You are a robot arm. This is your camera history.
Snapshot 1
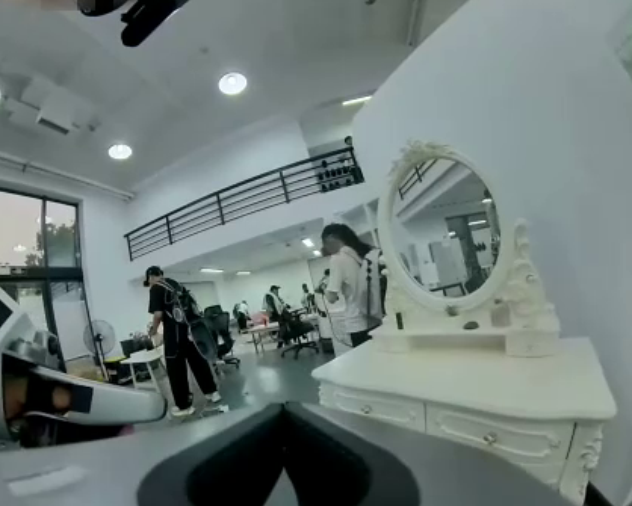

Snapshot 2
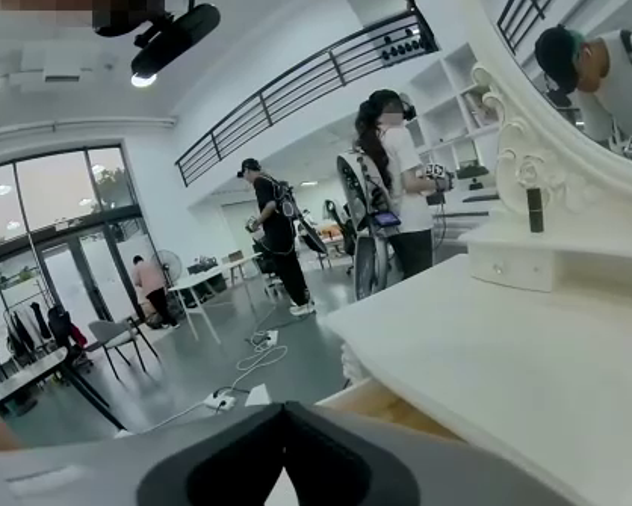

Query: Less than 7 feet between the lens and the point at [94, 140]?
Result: No
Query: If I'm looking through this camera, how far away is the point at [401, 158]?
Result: 3.5 feet
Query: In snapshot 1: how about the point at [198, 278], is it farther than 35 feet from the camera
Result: No
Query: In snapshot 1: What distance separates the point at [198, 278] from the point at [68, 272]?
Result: 10.3 feet
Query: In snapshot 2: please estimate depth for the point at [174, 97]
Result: 14.1 feet
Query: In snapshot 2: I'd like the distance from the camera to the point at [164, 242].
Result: 15.0 feet
